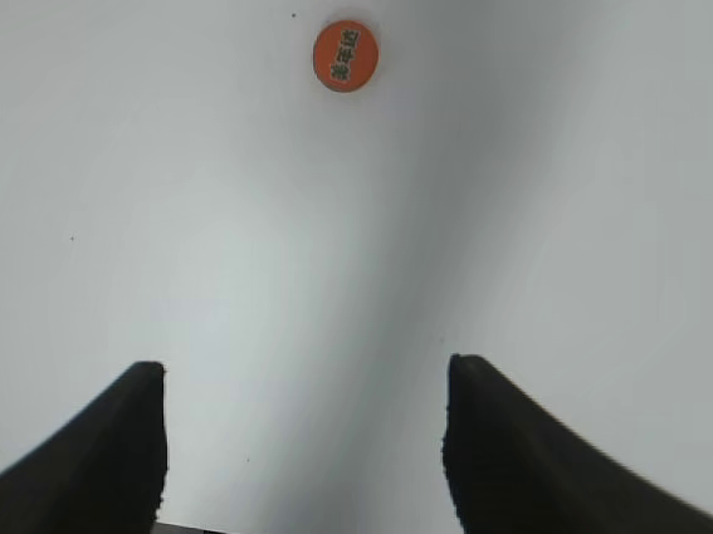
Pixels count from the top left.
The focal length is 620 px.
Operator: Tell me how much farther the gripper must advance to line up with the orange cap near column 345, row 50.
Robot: The gripper's remaining advance to be level with the orange cap near column 345, row 50 is 6.9 inches.
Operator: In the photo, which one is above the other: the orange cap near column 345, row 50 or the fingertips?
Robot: The orange cap near column 345, row 50 appears above the fingertips in the photo.
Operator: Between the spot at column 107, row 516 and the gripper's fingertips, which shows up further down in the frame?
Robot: In the frame, the spot at column 107, row 516 appears further down.
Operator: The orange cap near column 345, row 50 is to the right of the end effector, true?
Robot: Yes
